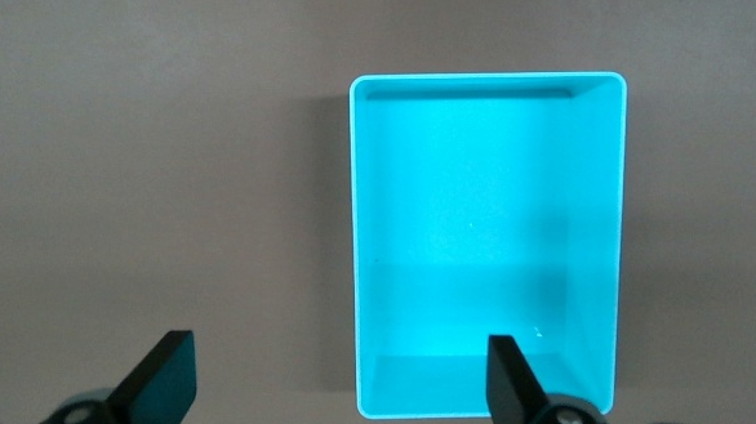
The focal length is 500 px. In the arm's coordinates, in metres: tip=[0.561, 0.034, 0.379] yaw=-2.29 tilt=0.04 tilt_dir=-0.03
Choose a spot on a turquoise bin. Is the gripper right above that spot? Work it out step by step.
Turquoise bin: pixel (488, 173)
Going straight down, the gripper lands at: (374, 188)
Offset right in the image ≈ 0.123 m
Offset up in the image ≈ 0.015 m
Image right, in the arm's axes = (cos(yaw), sin(yaw)) = (cos(-2.29), sin(-2.29)) = (-0.659, -0.752)
Image up, in the arm's axes = (-sin(yaw), cos(yaw)) = (0.752, -0.659)
Move = offset right × image right + offset up × image up = 0.123 × (-0.659, -0.752) + 0.015 × (0.752, -0.659) = (-0.070, -0.102) m
New position = tip + move = (0.561, 0.034) + (-0.070, -0.102) = (0.491, -0.068) m
Length of the move = √((-0.070)² + (-0.102)²) = 0.124 m
Lined up (within 0.02 m)? 0.124 ≥ 0.02, so no
